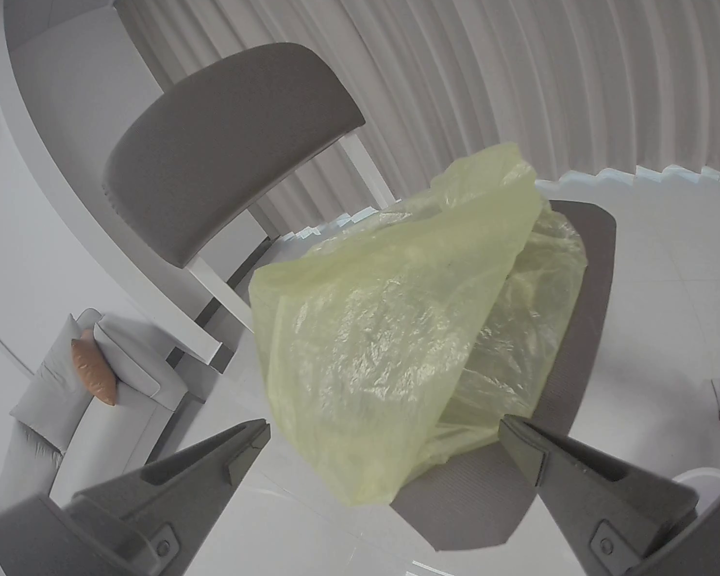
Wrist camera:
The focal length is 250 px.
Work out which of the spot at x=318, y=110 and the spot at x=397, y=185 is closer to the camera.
spot at x=318, y=110
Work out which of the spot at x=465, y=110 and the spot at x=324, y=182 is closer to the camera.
spot at x=465, y=110
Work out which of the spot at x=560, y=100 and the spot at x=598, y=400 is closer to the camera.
spot at x=598, y=400
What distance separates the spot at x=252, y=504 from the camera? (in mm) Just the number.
600
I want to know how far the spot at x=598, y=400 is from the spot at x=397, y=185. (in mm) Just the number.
1397
